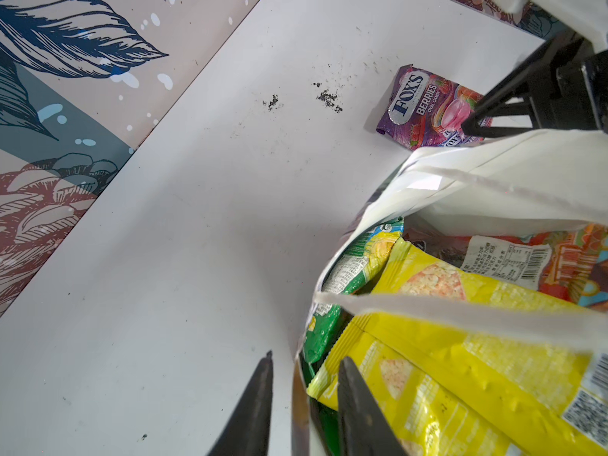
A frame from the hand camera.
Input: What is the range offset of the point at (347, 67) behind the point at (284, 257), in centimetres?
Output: approximately 6.8 cm
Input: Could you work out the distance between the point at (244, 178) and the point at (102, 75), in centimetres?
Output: approximately 22.0 cm
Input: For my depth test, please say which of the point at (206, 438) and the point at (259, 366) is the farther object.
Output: the point at (206, 438)
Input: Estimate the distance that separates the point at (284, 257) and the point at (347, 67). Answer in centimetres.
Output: approximately 31.4 cm
